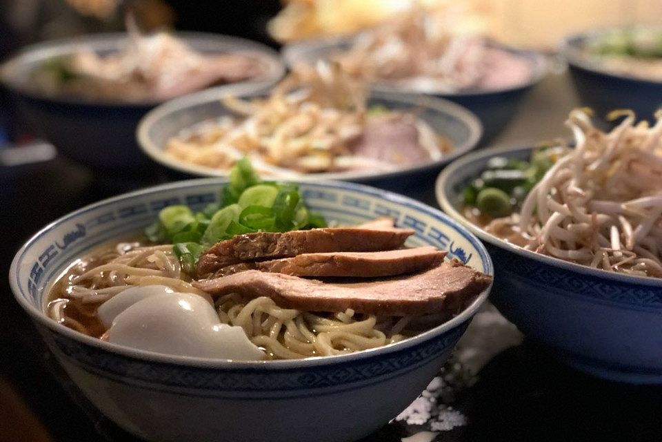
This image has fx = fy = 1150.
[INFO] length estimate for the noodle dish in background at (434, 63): 19.8 centimetres
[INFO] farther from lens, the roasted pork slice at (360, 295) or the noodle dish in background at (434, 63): the noodle dish in background
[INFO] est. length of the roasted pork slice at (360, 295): 11.4 centimetres
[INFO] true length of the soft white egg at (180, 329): 5.7 centimetres
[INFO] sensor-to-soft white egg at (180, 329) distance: 43.1 centimetres
